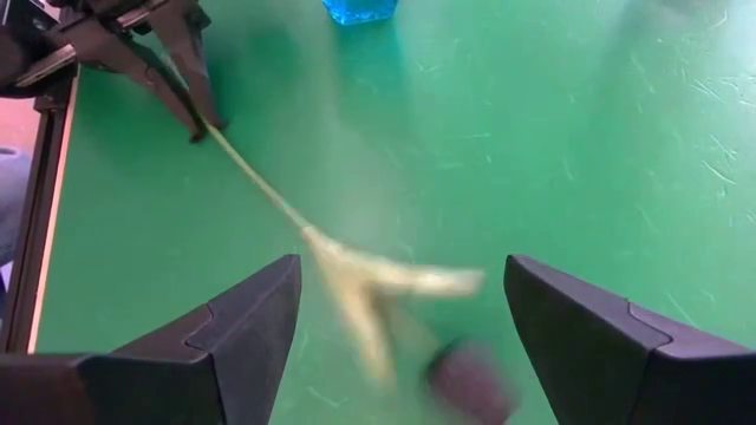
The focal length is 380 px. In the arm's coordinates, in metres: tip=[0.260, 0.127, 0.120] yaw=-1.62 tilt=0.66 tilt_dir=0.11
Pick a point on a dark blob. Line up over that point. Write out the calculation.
Dark blob: pixel (466, 378)
Where the gripper would land: (419, 301)
Error right in the image ≈ 0.024 m
Error up in the image ≈ -0.043 m
Image right, in the arm's axes = (cos(yaw), sin(yaw)) = (cos(-1.62), sin(-1.62)) = (-0.049, -0.999)
Image up, in the arm's axes = (-sin(yaw), cos(yaw)) = (0.999, -0.049)
Move = error right × image right + error up × image up = 0.024 × (-0.049, -0.999) + (-0.043) × (0.999, -0.049) = (-0.044, -0.022) m
Goal = tip + move = (0.260, 0.127) + (-0.044, -0.022) = (0.216, 0.105) m
Distance to move = √((-0.044)² + (-0.022)²) = 0.049 m
Already lined up (within 0.02 m)? 0.049 ≥ 0.02, so no
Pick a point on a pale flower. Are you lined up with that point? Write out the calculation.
Pale flower: pixel (378, 283)
Where the gripper would land: (419, 301)
Error right in the image ≈ -0.025 m
Error up in the image ≈ 0.010 m
Image right, in the arm's axes = (cos(yaw), sin(yaw)) = (cos(-1.62), sin(-1.62)) = (-0.049, -0.999)
Image up, in the arm's axes = (-sin(yaw), cos(yaw)) = (0.999, -0.049)
Move = error right × image right + error up × image up = -0.025 × (-0.049, -0.999) + 0.010 × (0.999, -0.049) = (0.011, 0.024) m
Goal = tip + move = (0.260, 0.127) + (0.011, 0.024) = (0.271, 0.151) m
Distance to move = √(0.011² + 0.024²) = 0.026 m
Lined up (within 0.02 m)? 0.026 ≥ 0.02, so no
